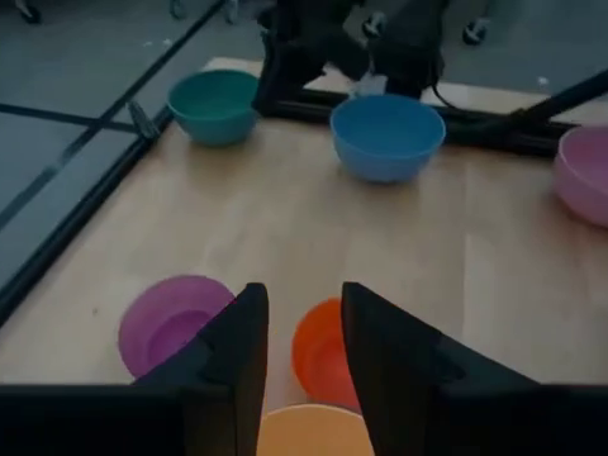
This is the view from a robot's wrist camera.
- greater camera distance (point (86, 367), point (488, 215)): Point (488, 215)
- depth at point (518, 217): 21.3 in
- point (488, 215) / point (231, 185) distance: 13.4 in
- closest between point (48, 43) and point (523, 291): Point (523, 291)
- depth to point (166, 186): 22.5 in
